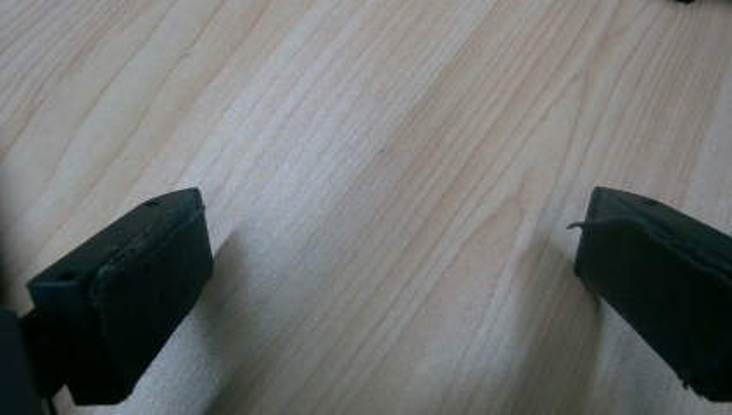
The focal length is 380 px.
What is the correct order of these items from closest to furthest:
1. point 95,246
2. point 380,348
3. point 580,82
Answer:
point 95,246, point 380,348, point 580,82

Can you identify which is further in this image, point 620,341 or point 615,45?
point 615,45

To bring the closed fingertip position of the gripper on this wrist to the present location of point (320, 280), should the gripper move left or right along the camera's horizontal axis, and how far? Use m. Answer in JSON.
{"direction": "left", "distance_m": 0.021}

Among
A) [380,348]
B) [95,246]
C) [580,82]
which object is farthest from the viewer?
[580,82]

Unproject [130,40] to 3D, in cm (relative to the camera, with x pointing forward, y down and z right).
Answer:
(12.6, -5.7, -8.0)

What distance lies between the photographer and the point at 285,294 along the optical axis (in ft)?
0.305

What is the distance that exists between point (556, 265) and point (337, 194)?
6.0 centimetres

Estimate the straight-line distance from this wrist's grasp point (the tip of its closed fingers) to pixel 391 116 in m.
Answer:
0.030

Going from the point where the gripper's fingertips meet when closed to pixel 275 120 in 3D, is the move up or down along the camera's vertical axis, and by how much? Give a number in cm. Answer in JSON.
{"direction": "up", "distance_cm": 2.8}

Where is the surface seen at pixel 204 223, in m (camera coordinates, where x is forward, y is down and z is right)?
(0.083, 0.004, -0.036)

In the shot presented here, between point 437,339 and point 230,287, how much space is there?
52 mm

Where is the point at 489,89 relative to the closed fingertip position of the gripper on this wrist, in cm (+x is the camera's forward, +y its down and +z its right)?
(0.6, -3.9, 2.9)

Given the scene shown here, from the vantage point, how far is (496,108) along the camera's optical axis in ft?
0.377

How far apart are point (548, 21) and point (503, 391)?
0.120m

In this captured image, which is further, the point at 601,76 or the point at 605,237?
the point at 601,76

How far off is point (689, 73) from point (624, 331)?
0.090 meters

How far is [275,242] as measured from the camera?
3.87 inches

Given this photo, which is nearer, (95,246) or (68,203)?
(95,246)

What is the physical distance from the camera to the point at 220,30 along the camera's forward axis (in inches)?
5.03

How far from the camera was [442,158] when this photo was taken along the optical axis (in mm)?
108

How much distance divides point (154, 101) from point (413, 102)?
0.265ft

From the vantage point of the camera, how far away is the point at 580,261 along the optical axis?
0.296 feet

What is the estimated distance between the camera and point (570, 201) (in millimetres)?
103

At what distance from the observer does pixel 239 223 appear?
0.100 meters

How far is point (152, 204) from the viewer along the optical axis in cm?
7.6

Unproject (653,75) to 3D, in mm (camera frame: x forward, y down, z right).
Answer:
(121, -43, 93)

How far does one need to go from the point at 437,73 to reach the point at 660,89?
7.1 cm
